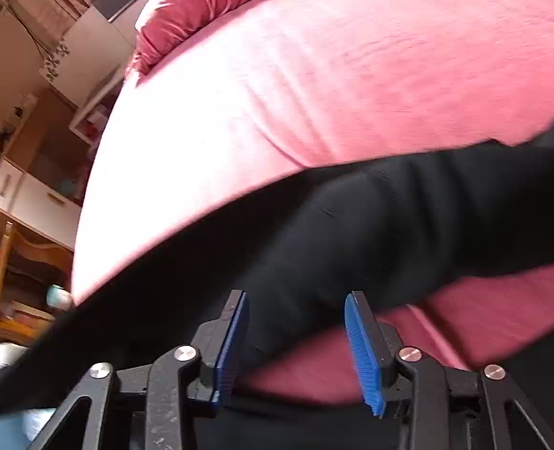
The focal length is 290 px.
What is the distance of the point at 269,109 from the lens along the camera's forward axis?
0.374m

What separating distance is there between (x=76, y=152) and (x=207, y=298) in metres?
1.938

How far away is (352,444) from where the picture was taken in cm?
16.2

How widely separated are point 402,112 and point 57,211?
1581 mm

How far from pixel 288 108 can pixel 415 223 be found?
255mm

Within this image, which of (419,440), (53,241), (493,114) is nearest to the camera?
(419,440)

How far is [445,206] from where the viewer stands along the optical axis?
151 mm

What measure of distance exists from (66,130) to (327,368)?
203.0cm

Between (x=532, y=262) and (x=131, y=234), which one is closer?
(x=532, y=262)

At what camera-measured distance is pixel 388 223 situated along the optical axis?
16.5cm

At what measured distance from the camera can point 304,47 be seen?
0.412 metres

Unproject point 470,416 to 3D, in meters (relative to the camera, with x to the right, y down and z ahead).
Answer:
(0.054, 0.056, 0.057)

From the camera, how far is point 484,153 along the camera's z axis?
149 mm

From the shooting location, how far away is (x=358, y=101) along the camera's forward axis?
0.306 meters

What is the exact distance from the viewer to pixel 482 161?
0.482 ft

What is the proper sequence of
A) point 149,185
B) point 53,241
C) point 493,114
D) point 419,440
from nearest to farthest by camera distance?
point 419,440, point 493,114, point 149,185, point 53,241

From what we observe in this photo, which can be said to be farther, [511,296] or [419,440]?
[511,296]

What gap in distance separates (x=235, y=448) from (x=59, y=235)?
4.722 feet

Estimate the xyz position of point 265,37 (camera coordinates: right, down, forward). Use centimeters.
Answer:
(-2.9, -37.1, 49.5)

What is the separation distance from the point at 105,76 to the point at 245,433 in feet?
5.823

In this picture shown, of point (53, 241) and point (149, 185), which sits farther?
point (53, 241)

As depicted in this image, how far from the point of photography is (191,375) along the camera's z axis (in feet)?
0.244

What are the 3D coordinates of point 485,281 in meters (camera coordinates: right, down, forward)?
(0.147, 0.041, 0.166)
